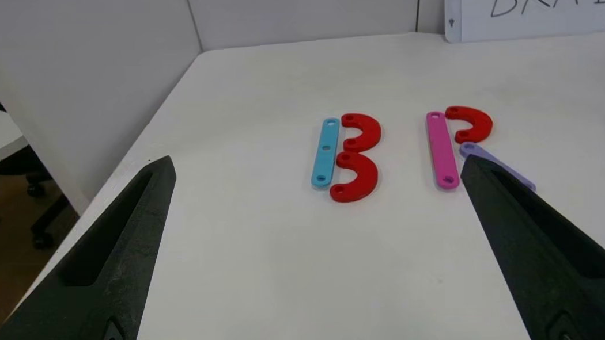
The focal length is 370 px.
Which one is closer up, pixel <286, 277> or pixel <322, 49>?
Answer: From the camera's viewpoint, the closer of pixel <286, 277> and pixel <322, 49> is pixel <286, 277>.
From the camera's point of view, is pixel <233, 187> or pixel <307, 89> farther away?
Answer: Comparing pixel <307, 89> with pixel <233, 187>, the object at greater depth is pixel <307, 89>.
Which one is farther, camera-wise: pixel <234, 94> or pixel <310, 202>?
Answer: Of the two, pixel <234, 94> and pixel <310, 202>, the farther is pixel <234, 94>.
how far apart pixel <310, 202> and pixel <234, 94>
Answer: Measured in 3D, the distance from pixel <310, 202> to pixel <234, 94> is 27.1 cm.
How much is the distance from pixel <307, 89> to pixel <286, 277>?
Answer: Going straight from pixel <307, 89> to pixel <286, 277> covers 31.5 cm.
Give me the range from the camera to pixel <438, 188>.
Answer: Pixel <438, 188> lies at roughly 35.1 cm from the camera.
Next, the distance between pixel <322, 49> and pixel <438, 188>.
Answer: From pixel <322, 49> to pixel <438, 188> it is 37.7 cm.
